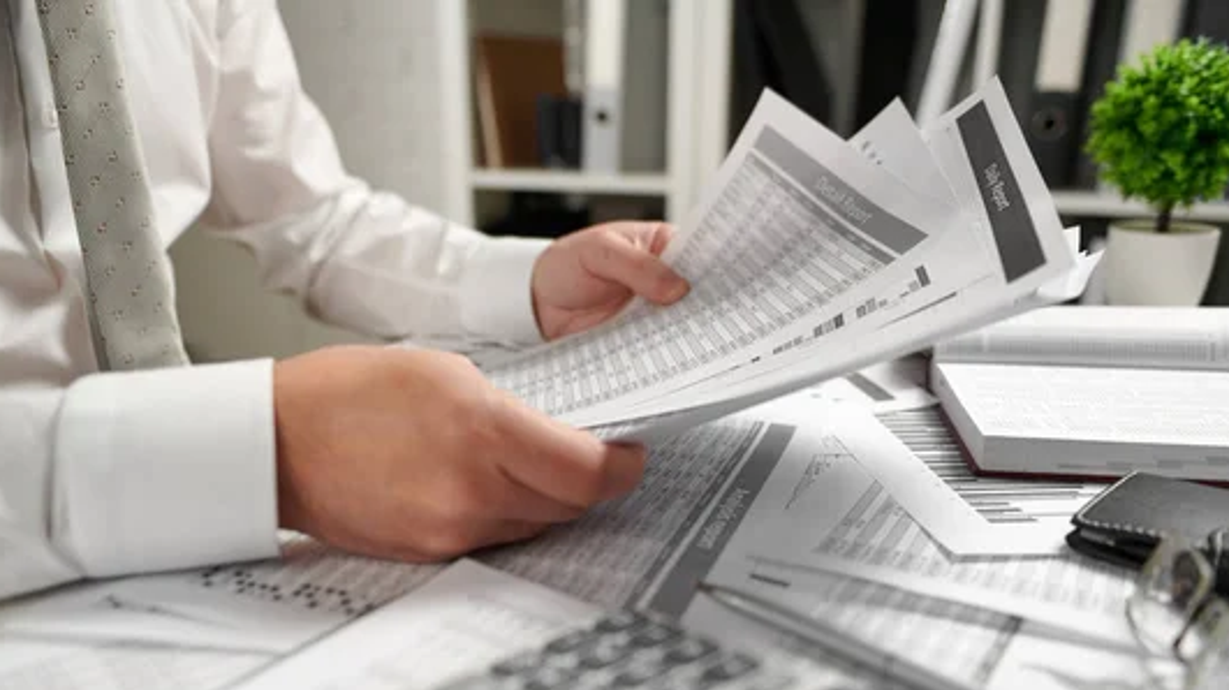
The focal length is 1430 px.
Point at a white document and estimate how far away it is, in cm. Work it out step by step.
Pixel: (748, 272)
Edges: (540, 406), (896, 179)
Apparent size = sqrt((896 - 540)^2 + (406 - 179)^2) = 422 px
Actual size: about 20.7 cm
Depth = focal length * actual size / apparent size = 1430 * 20.7 / 422 = 70.1 cm
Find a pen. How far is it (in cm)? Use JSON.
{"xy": [871, 656], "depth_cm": 50.5}
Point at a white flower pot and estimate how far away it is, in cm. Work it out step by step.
Pixel: (1158, 262)
Edges: (1105, 272), (1218, 248)
Apparent size = sqrt((1218 - 1105)^2 + (272 - 248)^2) = 116 px
Actual size: about 7.9 cm
Depth = focal length * actual size / apparent size = 1430 * 7.9 / 116 = 97.4 cm
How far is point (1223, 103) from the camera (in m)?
0.945
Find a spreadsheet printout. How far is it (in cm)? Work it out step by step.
Pixel: (945, 272)
Edges: (584, 424), (1038, 170)
Apparent size = sqrt((1038 - 584)^2 + (424 - 170)^2) = 520 px
Actual size: about 22.0 cm
Depth = focal length * actual size / apparent size = 1430 * 22.0 / 520 = 60.5 cm
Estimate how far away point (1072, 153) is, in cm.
136.3
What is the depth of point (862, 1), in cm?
135.9
